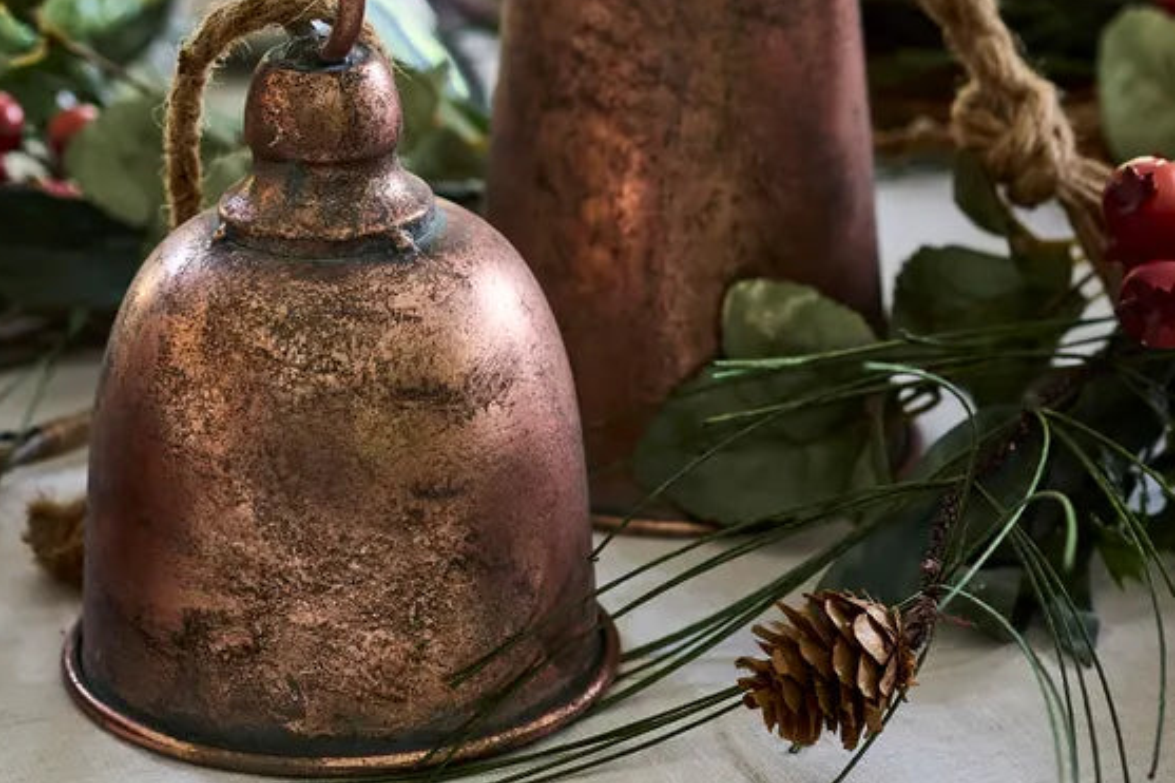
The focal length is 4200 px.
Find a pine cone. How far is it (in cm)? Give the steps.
Position in the image: (830, 667)
Opposite edges: (743, 701), (910, 636)
Apparent size = sqrt((910 - 743)^2 + (701 - 636)^2) = 179 px
True size: about 3.1 cm
Depth = focal length * true size / apparent size = 4200 * 3.1 / 179 = 72.7 cm
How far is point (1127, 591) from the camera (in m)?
0.825
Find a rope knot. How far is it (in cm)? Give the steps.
Position in the image: (1017, 136)
Opposite edges: (975, 79), (1064, 195)
Apparent size = sqrt((1064 - 975)^2 + (195 - 79)^2) = 146 px
True size: about 3.0 cm
Depth = focal length * true size / apparent size = 4200 * 3.0 / 146 = 86.3 cm
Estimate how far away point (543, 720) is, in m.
0.770
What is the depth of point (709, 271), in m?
0.865
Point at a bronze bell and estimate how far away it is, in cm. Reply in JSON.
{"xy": [332, 454], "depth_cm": 74.8}
